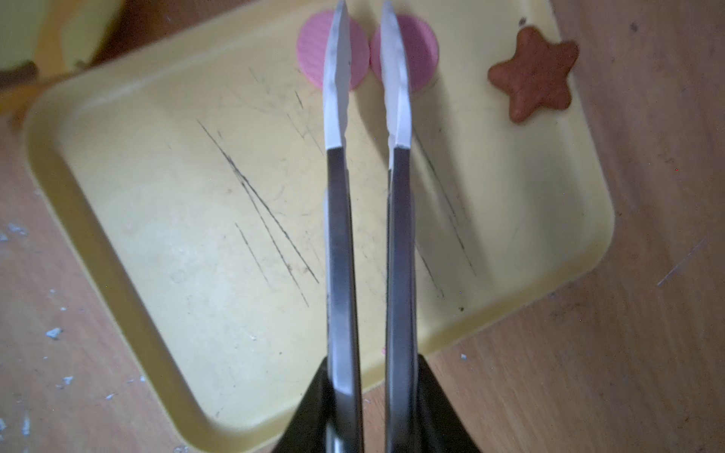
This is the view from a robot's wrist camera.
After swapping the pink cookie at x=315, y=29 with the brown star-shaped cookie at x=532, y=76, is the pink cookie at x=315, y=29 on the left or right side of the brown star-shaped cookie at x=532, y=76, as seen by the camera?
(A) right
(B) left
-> (A) right
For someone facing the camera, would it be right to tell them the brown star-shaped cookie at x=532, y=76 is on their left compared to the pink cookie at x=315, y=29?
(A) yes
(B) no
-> (A) yes
